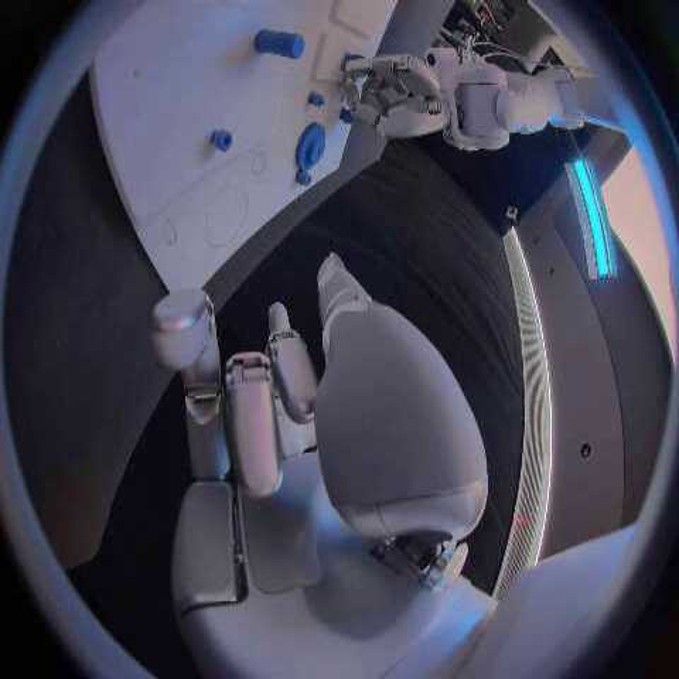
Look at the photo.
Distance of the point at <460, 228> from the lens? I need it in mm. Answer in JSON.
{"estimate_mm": 1365}
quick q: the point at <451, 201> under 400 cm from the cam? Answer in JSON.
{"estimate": true}
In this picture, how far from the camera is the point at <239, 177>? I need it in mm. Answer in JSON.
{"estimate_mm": 162}
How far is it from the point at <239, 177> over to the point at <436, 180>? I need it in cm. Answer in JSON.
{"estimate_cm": 226.1}
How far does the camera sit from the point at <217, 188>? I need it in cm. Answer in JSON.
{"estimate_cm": 14.3}
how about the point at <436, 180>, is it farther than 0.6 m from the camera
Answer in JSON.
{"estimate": true}
